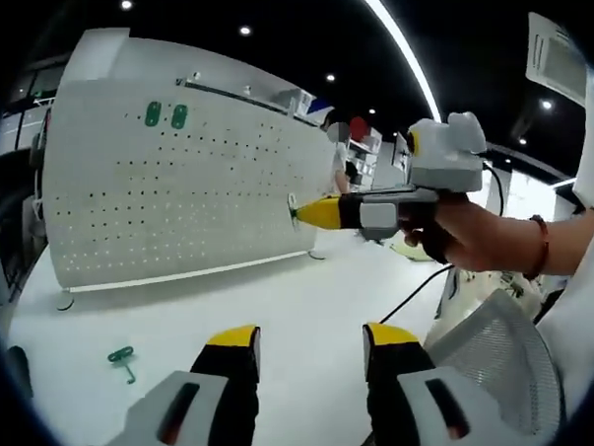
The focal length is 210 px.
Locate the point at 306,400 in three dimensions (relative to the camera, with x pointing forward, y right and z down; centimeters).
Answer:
(18.3, 0.9, 21.1)

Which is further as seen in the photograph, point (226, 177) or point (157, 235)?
point (226, 177)

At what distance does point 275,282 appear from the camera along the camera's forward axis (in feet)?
1.480

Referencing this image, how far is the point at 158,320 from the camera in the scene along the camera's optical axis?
0.824 ft

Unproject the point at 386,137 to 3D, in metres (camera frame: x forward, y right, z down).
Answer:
(5.020, 2.436, -2.369)

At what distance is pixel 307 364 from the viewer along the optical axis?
0.243 meters

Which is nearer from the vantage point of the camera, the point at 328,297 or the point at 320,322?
the point at 320,322

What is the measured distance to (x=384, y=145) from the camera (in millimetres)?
5064

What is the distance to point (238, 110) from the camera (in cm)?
36.2

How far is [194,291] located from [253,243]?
0.634ft

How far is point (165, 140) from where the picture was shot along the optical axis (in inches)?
11.28

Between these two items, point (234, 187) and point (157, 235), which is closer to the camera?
point (157, 235)

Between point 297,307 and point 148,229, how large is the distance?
32.0 cm

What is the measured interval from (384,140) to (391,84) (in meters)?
2.455

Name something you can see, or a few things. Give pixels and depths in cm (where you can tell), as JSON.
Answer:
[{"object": "white perforated mounting plate", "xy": [184, 199], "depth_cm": 35.0}, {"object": "black cable", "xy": [411, 295]}, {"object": "hook", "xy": [293, 206]}, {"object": "grey mesh chair", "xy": [504, 342]}]

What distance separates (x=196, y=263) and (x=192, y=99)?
1.075 feet

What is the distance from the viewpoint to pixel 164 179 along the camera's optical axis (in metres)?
0.309

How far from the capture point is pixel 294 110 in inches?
101.07
